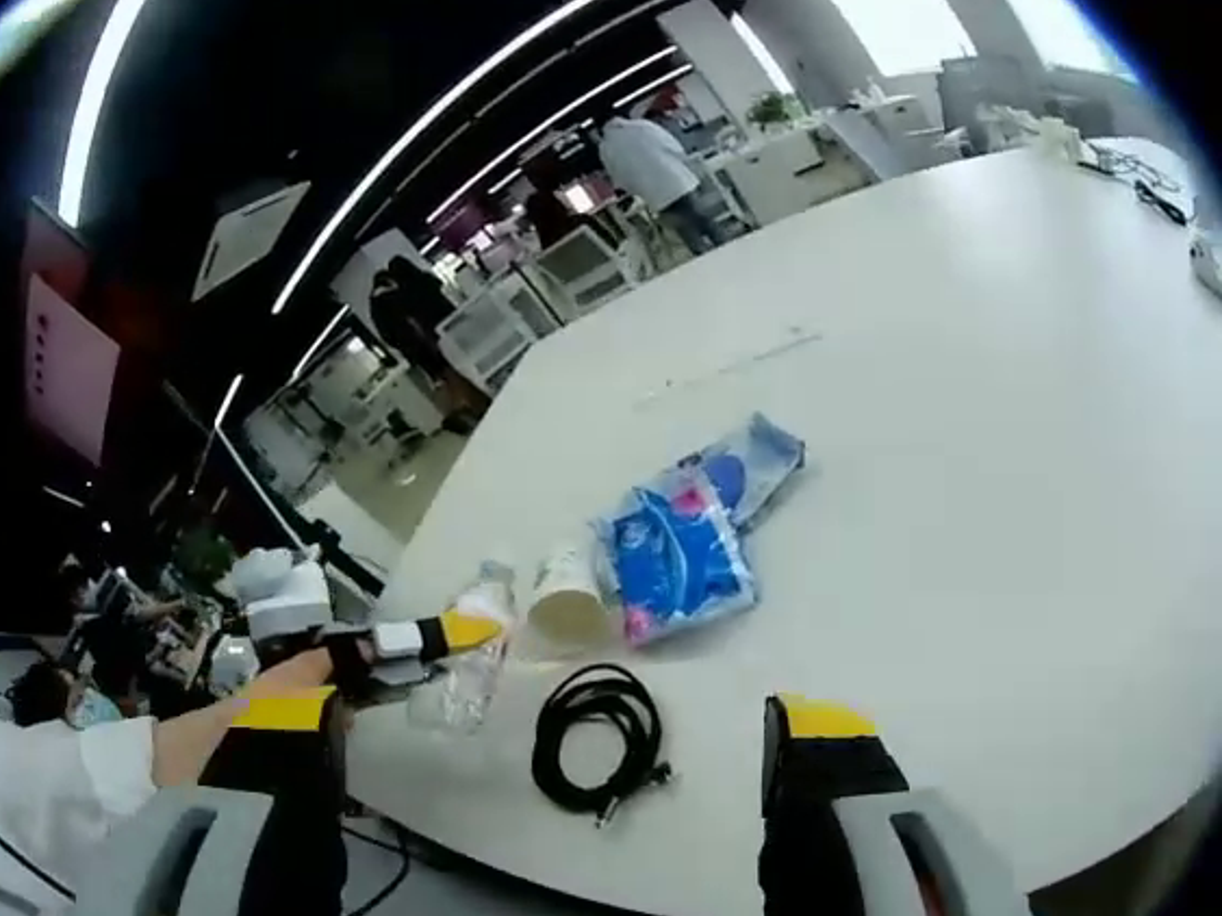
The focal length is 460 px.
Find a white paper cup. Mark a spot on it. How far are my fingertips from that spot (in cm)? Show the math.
Where the fingertips would meet: at (587, 685), depth ~ 12.8 cm
White paper cup: at (563, 608), depth ~ 36.3 cm
Ahead = object depth - fingertip depth = 36.3 - 12.8 = 23.5 cm
Right of the fingertips ~ 0.0 cm
Down from the fingertips ~ 3.4 cm
Total distance = sqrt(ahead**2 + right**2 + down**2) = sqrt(23.5**2 + 0.0**2 + 3.4**2) = 23.7 cm
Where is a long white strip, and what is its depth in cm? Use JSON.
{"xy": [313, 252], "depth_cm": 401.6}
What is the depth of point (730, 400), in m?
0.499
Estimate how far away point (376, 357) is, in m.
4.967
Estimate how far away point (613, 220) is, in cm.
283.6
